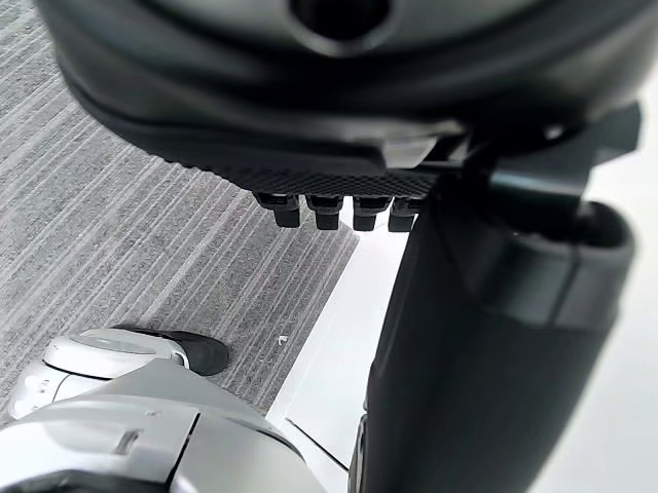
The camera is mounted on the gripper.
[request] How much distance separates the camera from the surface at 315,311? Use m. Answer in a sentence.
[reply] It's about 0.651 m away.
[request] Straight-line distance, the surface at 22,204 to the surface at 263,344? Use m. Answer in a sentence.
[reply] The distance is about 0.449 m.
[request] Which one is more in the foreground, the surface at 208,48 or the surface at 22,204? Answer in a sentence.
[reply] The surface at 208,48 is nearer.
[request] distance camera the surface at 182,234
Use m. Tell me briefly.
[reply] Depth: 0.569 m.
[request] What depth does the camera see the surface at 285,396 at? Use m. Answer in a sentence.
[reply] The camera is 0.557 m from the surface at 285,396.
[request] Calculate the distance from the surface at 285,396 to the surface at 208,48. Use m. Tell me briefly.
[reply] Around 0.588 m, point to point.
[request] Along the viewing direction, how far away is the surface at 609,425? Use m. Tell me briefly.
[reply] About 0.160 m.
